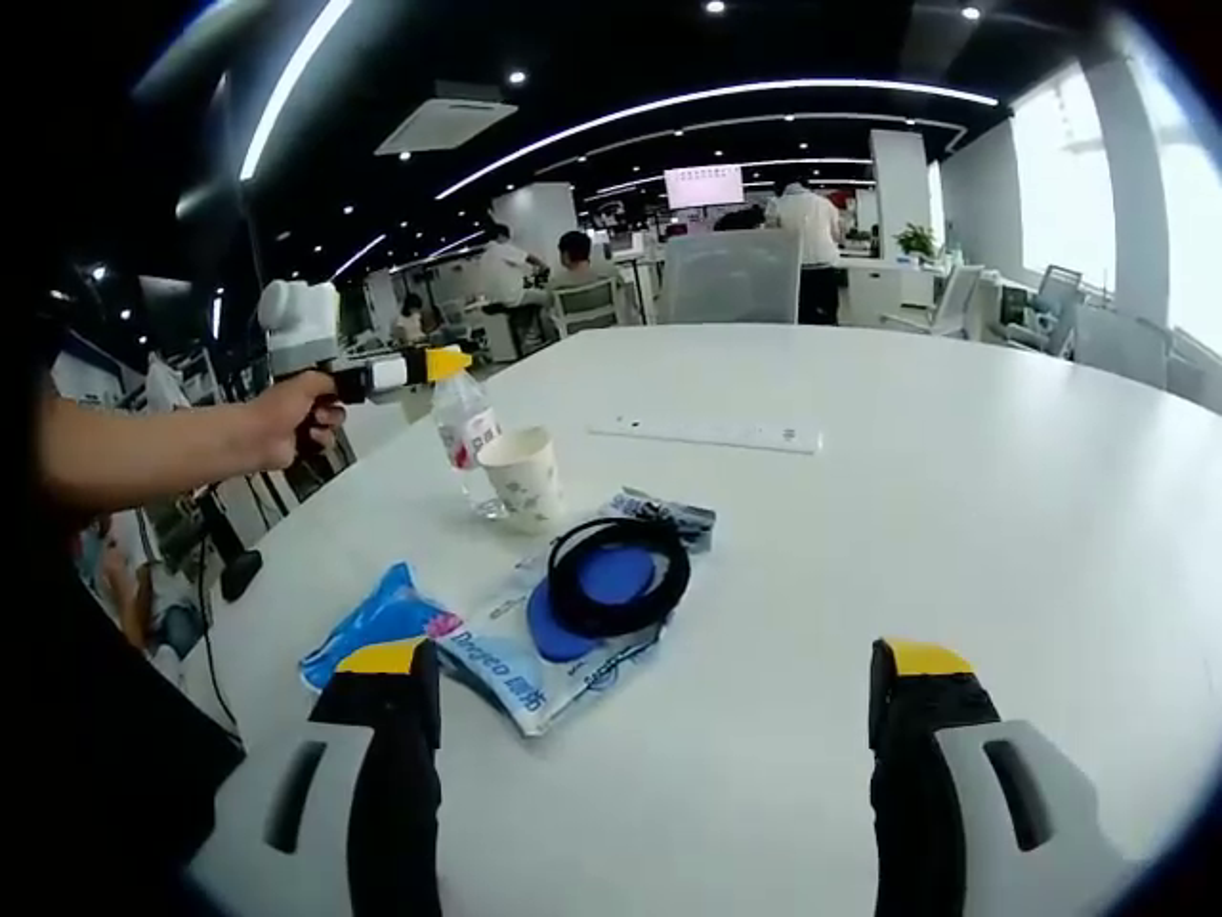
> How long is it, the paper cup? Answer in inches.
4
